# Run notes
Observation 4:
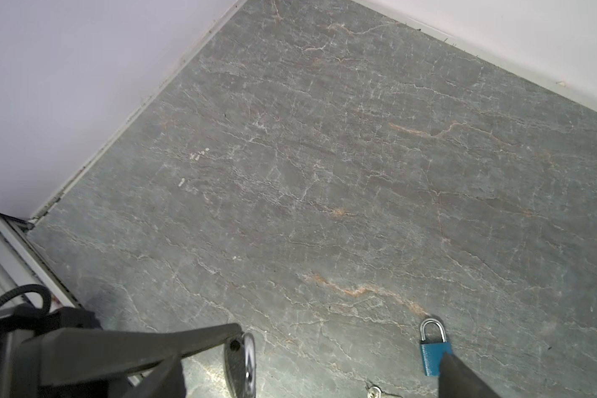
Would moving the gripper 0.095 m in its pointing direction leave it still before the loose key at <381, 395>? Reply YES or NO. YES
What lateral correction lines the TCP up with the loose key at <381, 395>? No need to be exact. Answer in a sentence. Laterally, the loose key at <381, 395> lies away from the gripper tips by 0.09 m to the right.
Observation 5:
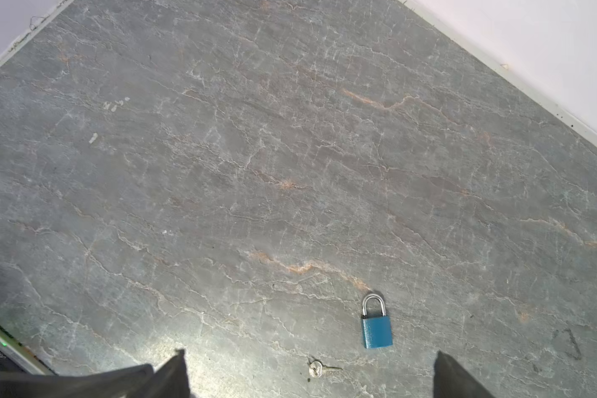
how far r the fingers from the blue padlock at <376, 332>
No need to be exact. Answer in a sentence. The blue padlock at <376, 332> sits 0.30 m from the gripper's fingertips.
